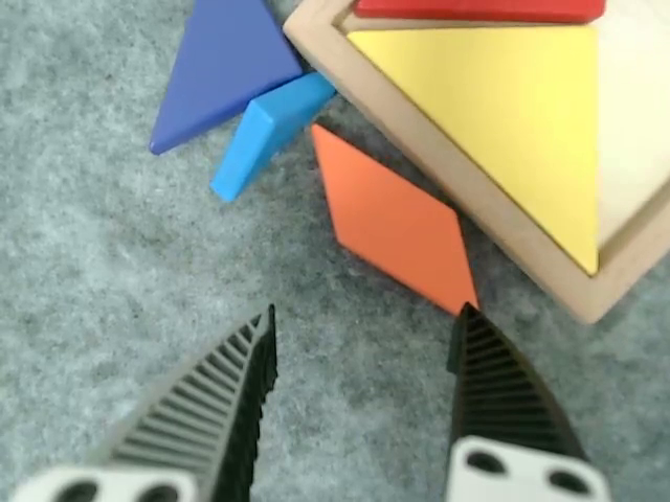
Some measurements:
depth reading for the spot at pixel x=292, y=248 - 146 millimeters
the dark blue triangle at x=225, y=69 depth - 134 millimeters
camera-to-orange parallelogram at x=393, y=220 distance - 135 millimeters
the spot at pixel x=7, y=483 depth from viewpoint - 153 millimeters
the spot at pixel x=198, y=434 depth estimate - 83 millimeters
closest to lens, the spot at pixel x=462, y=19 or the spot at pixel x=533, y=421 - the spot at pixel x=533, y=421
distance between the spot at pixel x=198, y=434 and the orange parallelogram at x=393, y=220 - 77 millimeters
